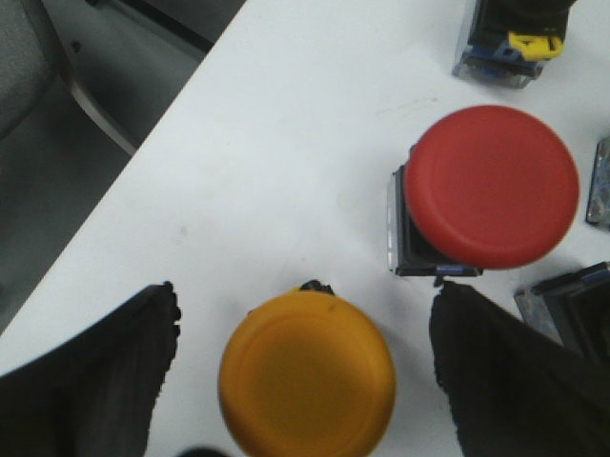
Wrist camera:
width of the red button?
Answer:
Close to 38 millimeters.
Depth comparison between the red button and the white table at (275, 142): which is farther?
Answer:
The white table, by depth.
